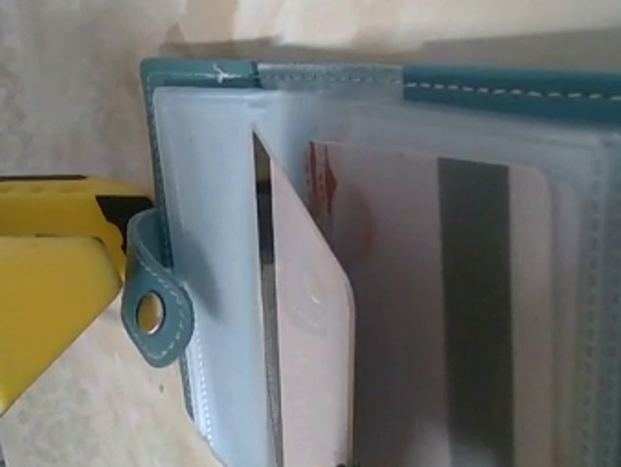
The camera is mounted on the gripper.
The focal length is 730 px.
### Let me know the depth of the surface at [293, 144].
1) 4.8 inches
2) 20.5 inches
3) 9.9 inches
1

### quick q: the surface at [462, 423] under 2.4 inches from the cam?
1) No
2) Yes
1

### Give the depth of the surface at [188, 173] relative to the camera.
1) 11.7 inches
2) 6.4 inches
2

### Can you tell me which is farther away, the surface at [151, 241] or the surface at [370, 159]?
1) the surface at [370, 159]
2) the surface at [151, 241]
2

